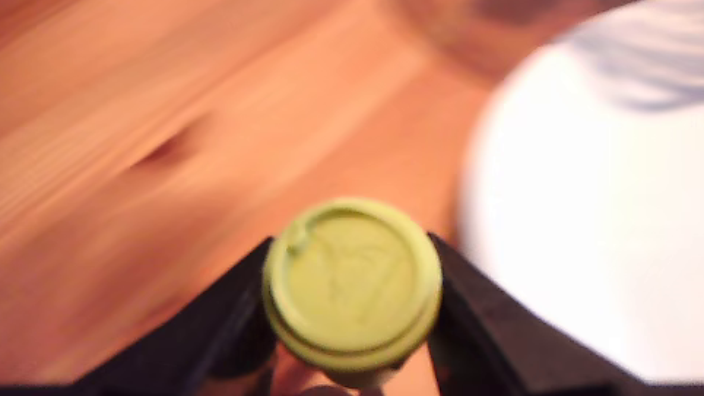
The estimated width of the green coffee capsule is 3.0 centimeters.
